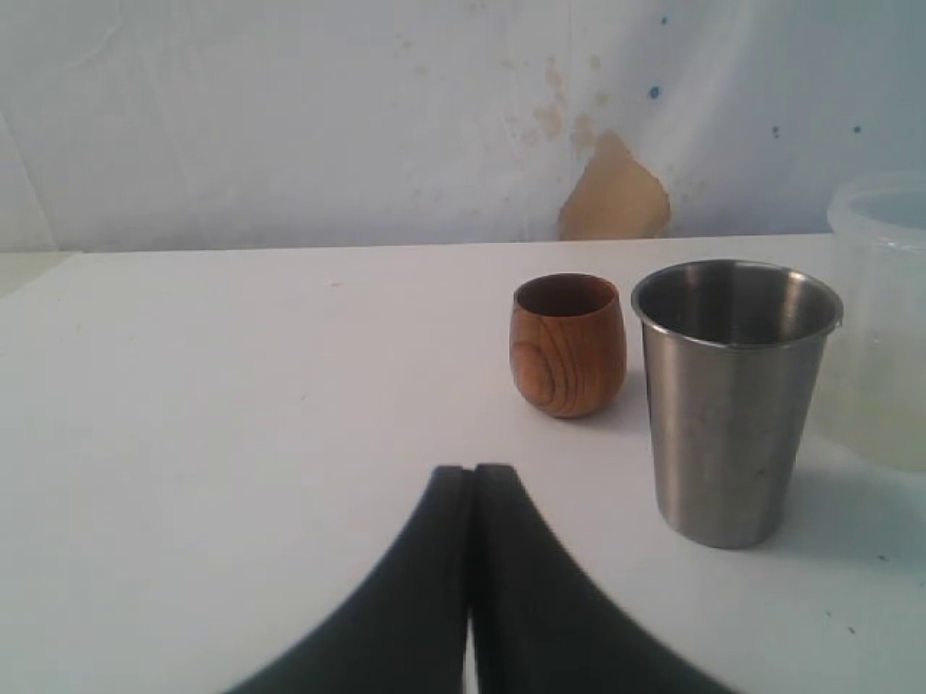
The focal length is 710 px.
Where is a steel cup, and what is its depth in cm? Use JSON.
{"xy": [732, 399], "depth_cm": 29.0}
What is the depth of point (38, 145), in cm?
77.6
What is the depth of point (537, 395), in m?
0.429
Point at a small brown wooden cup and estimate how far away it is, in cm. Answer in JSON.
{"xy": [567, 344], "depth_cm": 40.2}
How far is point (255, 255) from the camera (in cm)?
75.4
